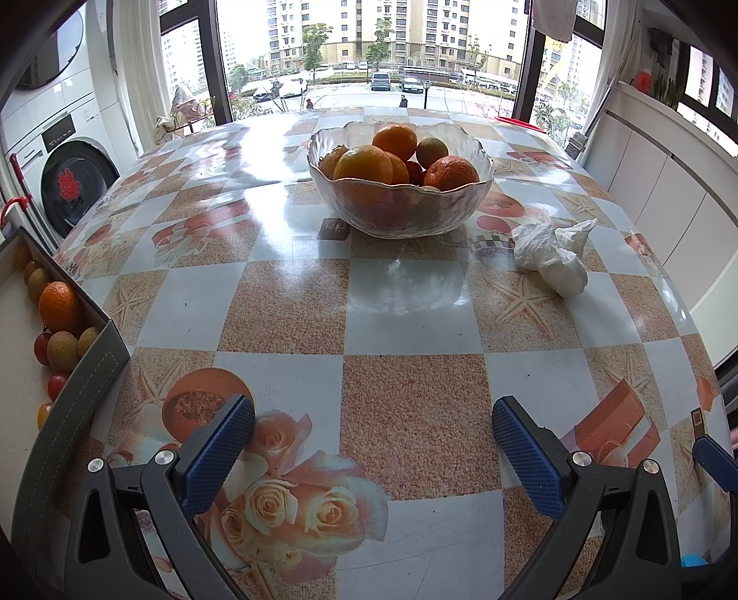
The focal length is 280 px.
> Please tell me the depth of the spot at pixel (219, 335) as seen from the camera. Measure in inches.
approx. 5.3 in
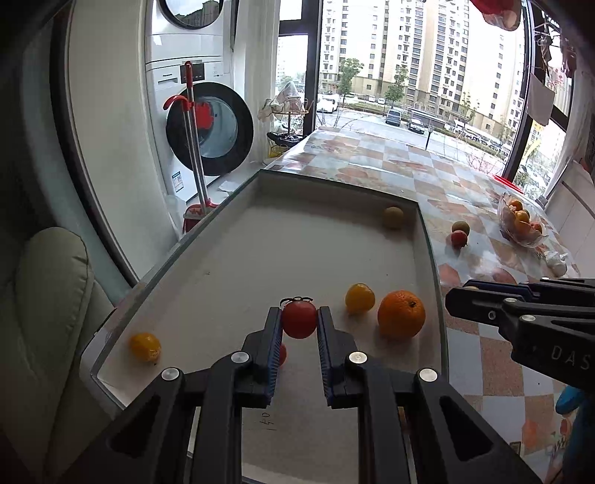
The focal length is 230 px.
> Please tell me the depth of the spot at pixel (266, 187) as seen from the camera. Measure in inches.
approx. 11.4 in
